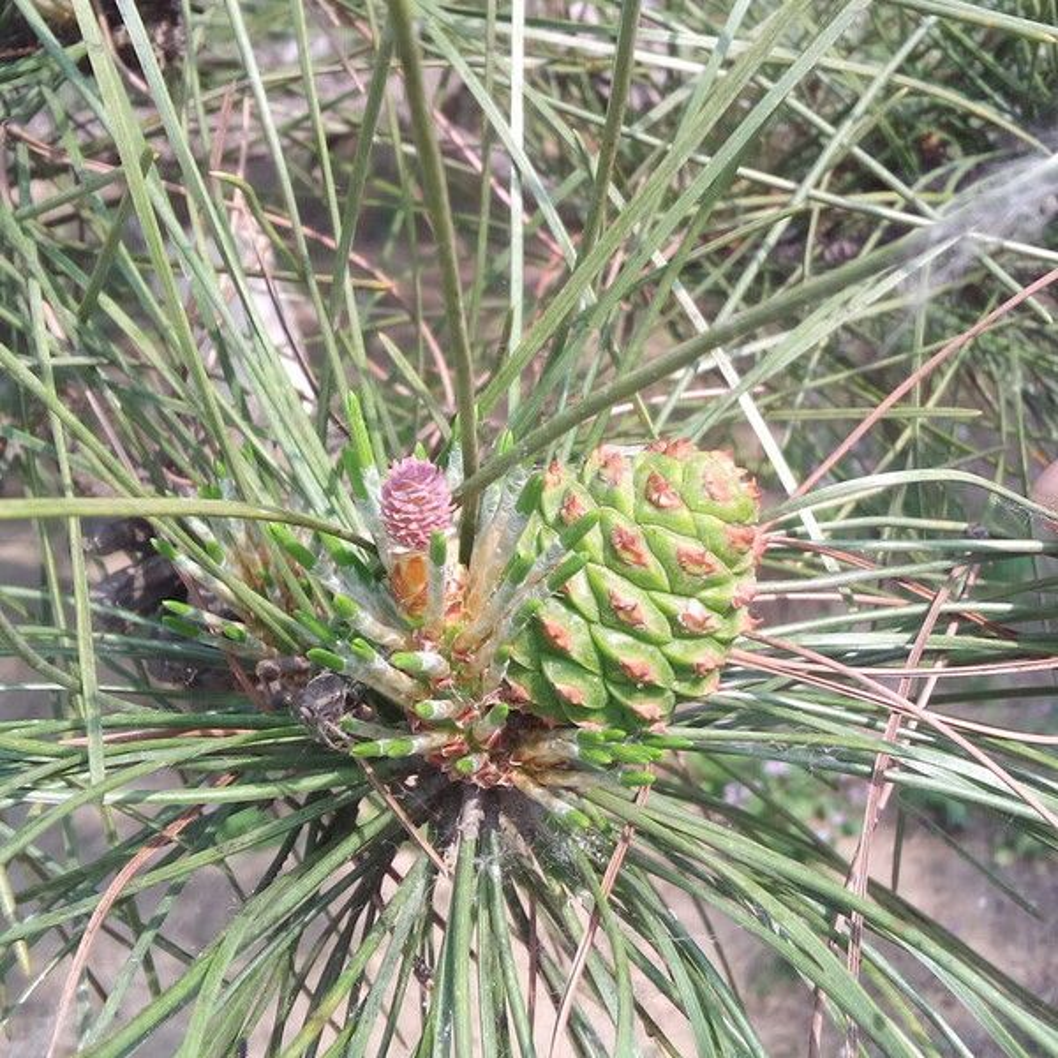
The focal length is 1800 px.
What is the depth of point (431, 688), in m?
0.304
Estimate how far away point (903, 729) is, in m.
0.323
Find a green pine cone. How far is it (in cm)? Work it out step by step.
Location: (637, 586)
Endpoints: (573, 720), (704, 452)
Size in pixels = sqrt((704 - 573)^2 + (720 - 452)^2) = 298 px
Physical size: about 4.8 cm
Depth = focal length * physical size / size in pixels = 1800 * 4.8 / 298 = 29.0 cm
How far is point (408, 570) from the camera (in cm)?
29.6
